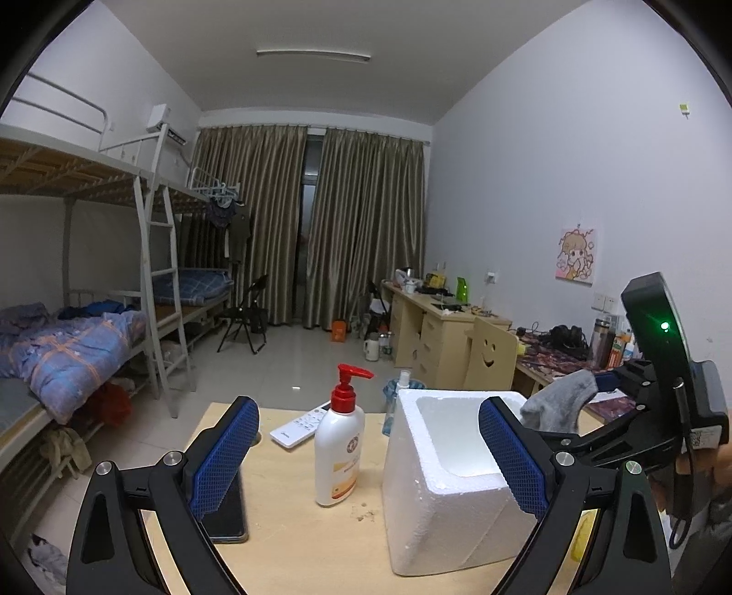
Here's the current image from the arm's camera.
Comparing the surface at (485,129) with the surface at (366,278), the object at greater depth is the surface at (366,278).
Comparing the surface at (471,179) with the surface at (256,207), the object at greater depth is the surface at (256,207).
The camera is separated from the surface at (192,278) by 9.2 feet.
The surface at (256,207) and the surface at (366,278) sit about 5.7 feet from each other.
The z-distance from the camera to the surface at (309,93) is 8.7 feet.
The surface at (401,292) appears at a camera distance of 8.7 feet.
